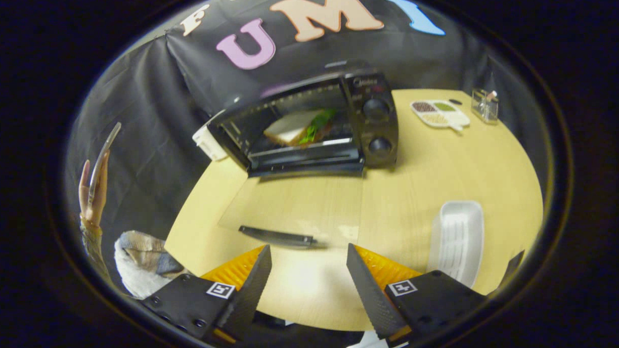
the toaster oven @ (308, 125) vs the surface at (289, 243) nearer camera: the surface at (289, 243)
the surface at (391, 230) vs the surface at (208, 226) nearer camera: the surface at (391, 230)
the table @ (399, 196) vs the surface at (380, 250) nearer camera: the surface at (380, 250)
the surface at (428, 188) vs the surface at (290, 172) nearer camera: the surface at (428, 188)
